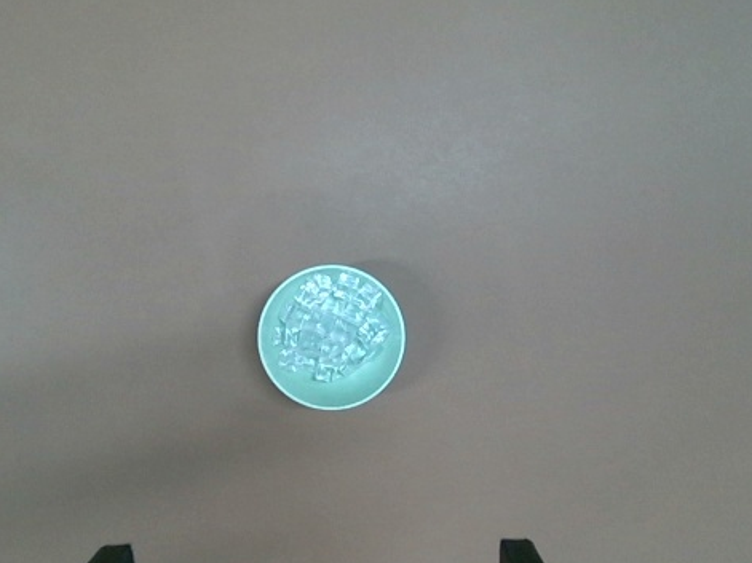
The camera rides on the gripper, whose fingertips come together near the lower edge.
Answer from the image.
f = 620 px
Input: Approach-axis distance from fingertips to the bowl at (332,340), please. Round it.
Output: roughly 43cm
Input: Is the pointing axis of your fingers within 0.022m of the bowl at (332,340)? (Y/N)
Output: Y
